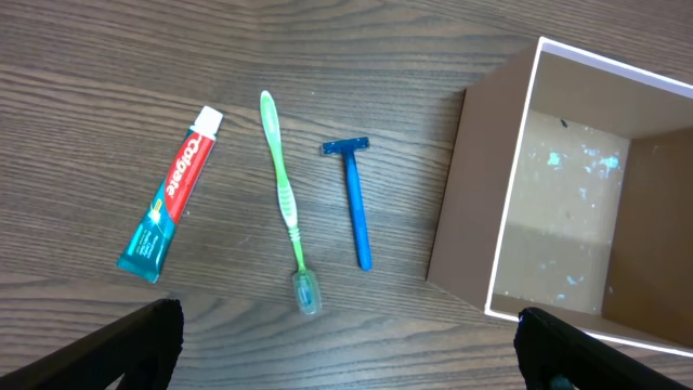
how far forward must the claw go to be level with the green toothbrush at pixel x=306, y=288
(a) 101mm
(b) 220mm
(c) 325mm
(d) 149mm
d

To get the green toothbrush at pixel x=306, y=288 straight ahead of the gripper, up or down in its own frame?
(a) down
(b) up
a

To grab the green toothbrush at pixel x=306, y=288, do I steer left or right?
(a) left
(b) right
a

